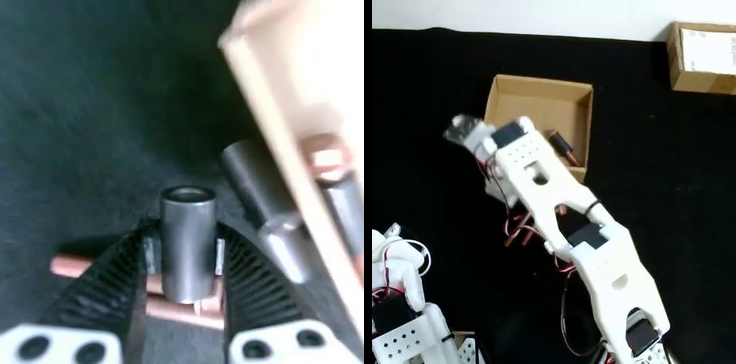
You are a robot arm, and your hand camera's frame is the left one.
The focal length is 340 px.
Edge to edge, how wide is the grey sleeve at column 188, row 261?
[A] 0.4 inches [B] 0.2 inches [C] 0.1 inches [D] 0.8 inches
[D] 0.8 inches
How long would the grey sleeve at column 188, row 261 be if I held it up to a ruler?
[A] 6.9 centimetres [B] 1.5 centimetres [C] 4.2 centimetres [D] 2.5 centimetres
[C] 4.2 centimetres
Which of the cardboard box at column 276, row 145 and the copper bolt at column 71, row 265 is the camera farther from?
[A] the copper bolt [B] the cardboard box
[A] the copper bolt
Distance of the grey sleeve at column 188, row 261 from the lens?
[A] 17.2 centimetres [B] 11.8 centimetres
[B] 11.8 centimetres
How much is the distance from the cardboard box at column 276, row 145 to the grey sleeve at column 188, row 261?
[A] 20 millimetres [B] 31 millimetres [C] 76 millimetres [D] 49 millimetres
[D] 49 millimetres
